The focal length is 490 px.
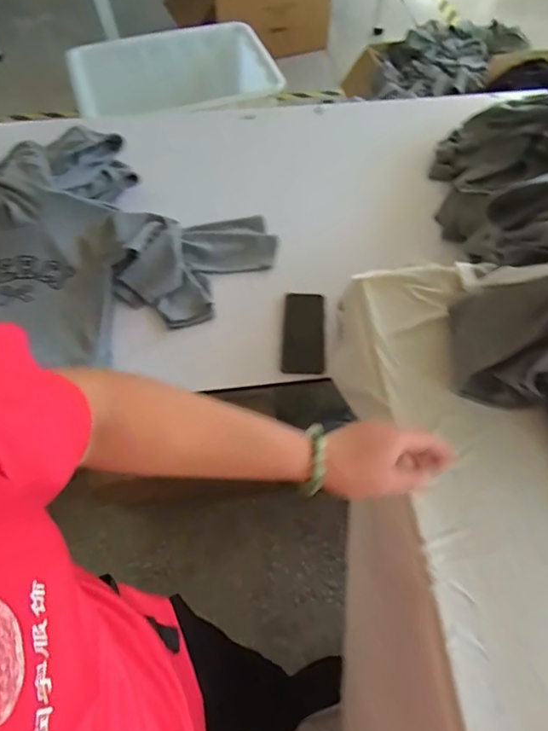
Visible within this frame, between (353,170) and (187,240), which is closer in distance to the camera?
(187,240)

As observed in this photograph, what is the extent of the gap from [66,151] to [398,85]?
1.39m

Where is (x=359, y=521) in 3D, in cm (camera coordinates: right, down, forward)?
(12.2, 22.0, 70.7)

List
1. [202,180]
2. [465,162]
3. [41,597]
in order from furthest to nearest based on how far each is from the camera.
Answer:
[202,180], [465,162], [41,597]

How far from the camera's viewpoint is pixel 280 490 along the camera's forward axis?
134.3 cm

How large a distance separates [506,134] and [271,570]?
3.797 ft

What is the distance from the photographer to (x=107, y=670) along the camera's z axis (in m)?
0.33

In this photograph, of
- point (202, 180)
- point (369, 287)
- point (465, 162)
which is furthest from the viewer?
point (202, 180)

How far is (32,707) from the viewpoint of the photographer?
0.829ft

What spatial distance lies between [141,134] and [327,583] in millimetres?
1235

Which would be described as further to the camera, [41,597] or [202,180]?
[202,180]

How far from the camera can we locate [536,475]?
620 mm

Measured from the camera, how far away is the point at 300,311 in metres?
0.87

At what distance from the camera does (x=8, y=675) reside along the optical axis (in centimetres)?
24.1

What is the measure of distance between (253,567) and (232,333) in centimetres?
72.3

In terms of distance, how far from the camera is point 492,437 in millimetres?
634

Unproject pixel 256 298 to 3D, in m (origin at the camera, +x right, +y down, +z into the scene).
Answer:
(-0.030, -0.126, 0.902)

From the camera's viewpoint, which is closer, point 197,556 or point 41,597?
point 41,597

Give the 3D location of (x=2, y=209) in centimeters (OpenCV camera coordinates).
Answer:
(-51.2, -29.7, 94.4)

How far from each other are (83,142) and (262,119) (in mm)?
495

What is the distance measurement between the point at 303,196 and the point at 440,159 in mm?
540

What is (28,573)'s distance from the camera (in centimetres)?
28.1

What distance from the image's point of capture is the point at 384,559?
67.8 centimetres
